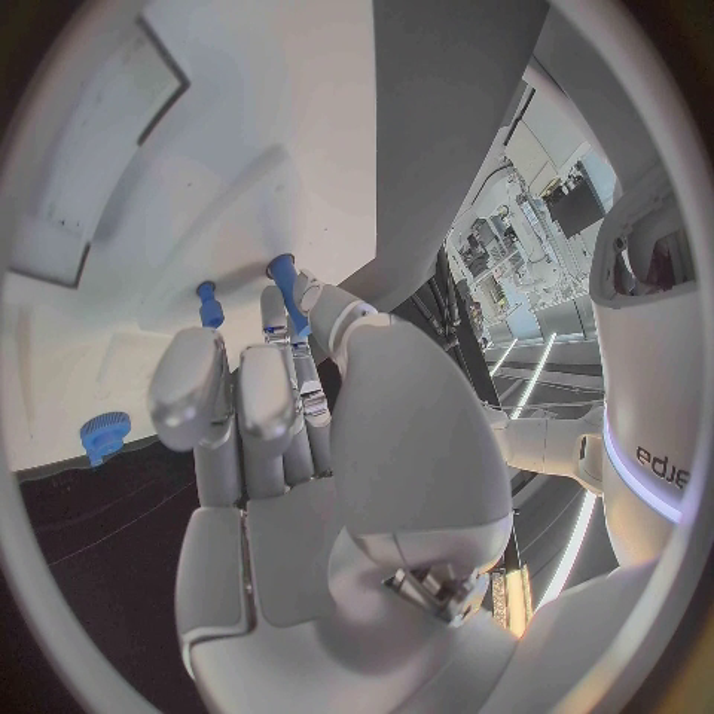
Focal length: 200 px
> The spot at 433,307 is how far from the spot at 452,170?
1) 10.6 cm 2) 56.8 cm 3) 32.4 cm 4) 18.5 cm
2
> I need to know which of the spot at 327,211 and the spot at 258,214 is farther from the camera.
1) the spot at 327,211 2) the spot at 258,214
1
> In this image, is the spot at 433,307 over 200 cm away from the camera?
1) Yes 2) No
2
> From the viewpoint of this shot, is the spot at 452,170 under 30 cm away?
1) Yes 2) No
1
